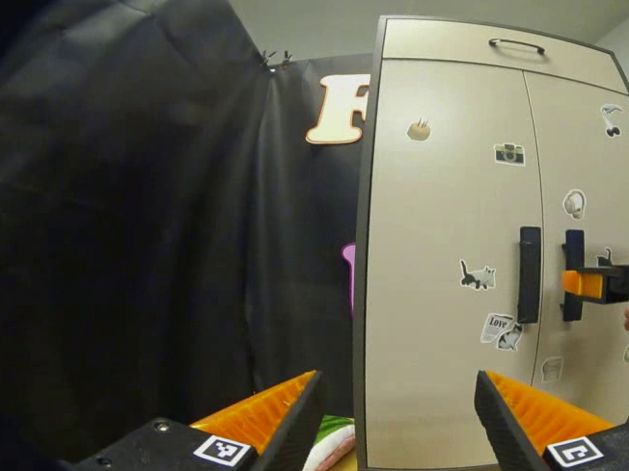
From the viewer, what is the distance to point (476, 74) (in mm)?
395

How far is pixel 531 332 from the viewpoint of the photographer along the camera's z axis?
0.333 meters

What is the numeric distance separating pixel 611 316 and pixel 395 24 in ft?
2.340

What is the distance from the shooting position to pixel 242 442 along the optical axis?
0.268 feet

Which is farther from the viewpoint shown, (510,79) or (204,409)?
(204,409)

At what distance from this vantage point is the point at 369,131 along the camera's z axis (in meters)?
0.419

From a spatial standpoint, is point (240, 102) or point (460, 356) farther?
point (240, 102)

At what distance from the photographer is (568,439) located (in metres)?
0.051

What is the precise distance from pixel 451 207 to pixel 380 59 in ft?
1.047

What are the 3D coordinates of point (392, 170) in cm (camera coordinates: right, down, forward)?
(10.3, -10.1, 40.4)

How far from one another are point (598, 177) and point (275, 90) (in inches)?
37.91

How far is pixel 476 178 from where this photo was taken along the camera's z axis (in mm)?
374

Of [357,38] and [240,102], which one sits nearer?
[240,102]

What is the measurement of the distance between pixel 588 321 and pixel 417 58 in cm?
56.7

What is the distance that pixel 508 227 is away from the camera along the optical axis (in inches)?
13.99

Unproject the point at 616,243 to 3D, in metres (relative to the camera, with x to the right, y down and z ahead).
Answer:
(0.453, 0.011, 0.301)

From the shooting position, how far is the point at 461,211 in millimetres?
374
